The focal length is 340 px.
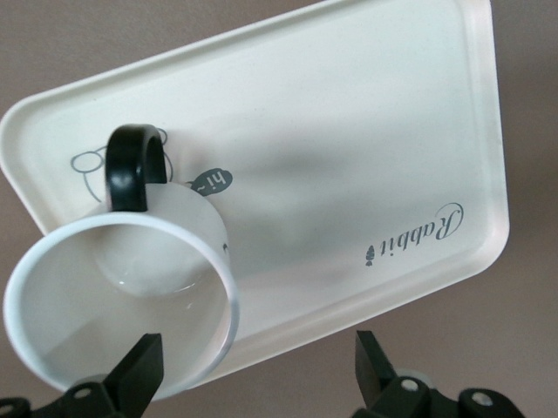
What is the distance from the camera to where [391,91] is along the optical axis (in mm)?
228

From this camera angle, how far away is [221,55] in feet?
0.661

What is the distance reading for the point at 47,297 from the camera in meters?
0.155

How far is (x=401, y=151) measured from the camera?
242 millimetres

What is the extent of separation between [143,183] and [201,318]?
9.6 centimetres

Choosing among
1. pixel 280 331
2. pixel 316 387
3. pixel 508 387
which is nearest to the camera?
pixel 280 331

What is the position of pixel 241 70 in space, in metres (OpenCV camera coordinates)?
(-0.025, -0.087, 0.206)

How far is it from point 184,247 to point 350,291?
133 millimetres

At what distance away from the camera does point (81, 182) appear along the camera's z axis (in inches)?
8.18

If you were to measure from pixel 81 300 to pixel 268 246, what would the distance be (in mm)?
120

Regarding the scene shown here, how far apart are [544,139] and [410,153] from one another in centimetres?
11.5

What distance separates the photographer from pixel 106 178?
0.143 meters

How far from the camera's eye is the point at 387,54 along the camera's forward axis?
0.721 feet

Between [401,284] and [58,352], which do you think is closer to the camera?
[58,352]

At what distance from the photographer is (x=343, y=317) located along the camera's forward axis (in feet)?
0.892

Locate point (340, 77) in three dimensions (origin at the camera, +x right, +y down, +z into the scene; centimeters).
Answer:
(3.8, -8.8, 21.9)

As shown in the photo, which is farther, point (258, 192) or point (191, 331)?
point (258, 192)
